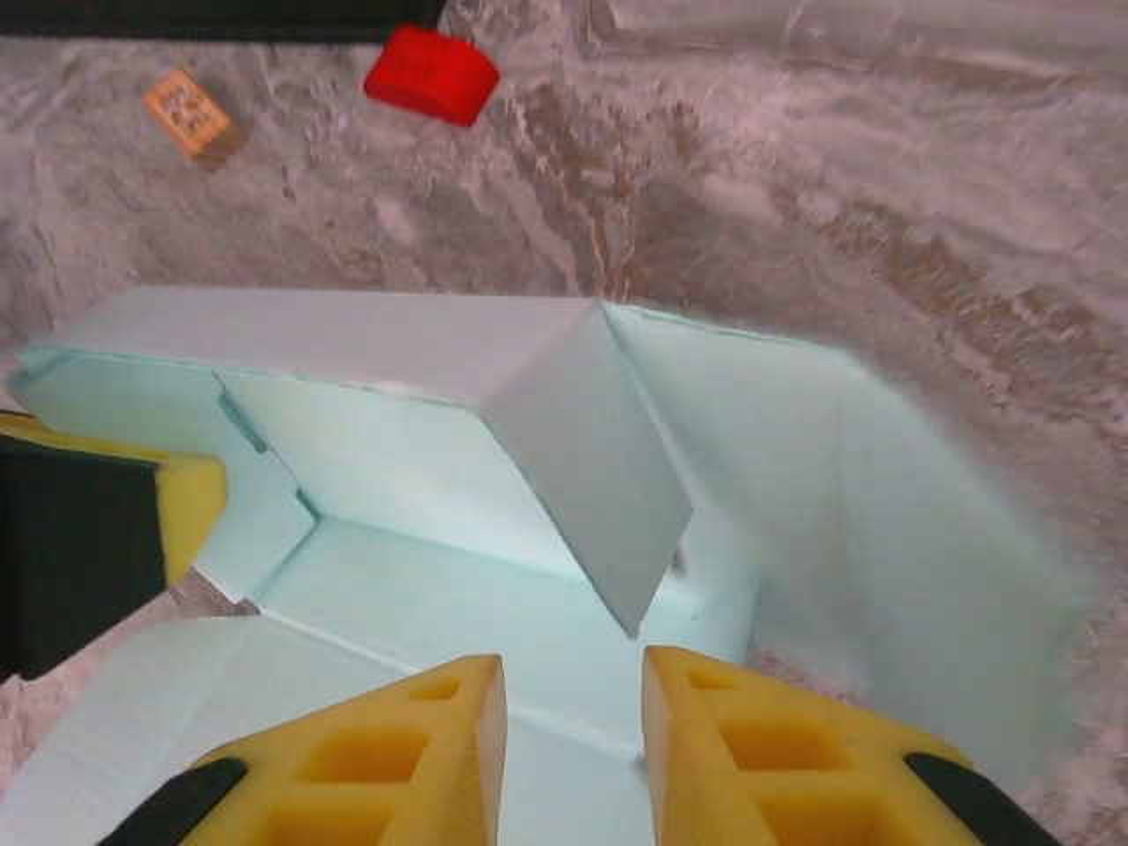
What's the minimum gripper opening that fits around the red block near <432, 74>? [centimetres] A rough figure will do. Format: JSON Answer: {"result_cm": 4}
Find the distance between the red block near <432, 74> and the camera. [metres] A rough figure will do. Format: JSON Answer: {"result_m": 0.32}
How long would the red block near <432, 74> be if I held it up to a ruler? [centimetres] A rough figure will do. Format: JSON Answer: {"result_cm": 6}
